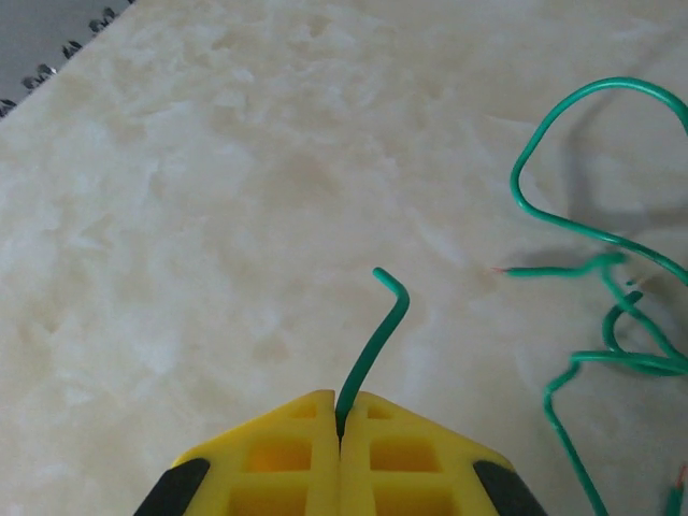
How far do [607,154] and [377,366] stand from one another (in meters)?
0.115

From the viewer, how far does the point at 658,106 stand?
0.157 m

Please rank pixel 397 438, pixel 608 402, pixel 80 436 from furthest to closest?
1. pixel 80 436
2. pixel 608 402
3. pixel 397 438

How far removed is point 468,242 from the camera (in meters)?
0.153

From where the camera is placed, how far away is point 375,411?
0.082m

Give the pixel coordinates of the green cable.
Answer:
[374,346]

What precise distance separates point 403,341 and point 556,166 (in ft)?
0.285

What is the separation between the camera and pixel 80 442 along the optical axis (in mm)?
152

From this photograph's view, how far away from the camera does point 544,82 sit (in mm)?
170

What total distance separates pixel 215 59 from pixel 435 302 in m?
0.161

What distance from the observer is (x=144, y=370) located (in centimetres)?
15.8

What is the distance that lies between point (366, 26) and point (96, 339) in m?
0.182

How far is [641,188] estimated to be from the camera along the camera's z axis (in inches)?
5.82

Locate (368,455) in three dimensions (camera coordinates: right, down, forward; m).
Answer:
(0.005, 0.031, 0.067)

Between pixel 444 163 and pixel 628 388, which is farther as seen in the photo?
pixel 444 163

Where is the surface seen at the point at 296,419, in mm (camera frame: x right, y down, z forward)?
(-7, 29, 77)

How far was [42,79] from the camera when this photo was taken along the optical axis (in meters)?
0.284
